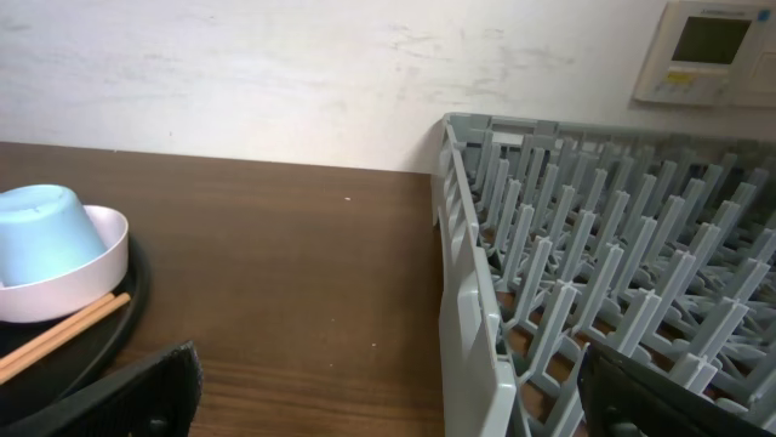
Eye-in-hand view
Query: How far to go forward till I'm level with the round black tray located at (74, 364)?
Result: approximately 14.0 centimetres
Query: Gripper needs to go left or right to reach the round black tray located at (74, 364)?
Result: left
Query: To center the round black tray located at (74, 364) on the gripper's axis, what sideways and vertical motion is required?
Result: left: 22.7 centimetres, then down: 14.5 centimetres
